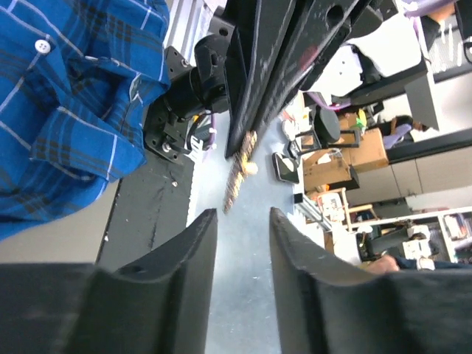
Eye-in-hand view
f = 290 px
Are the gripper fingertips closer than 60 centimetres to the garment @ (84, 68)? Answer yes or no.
Yes.
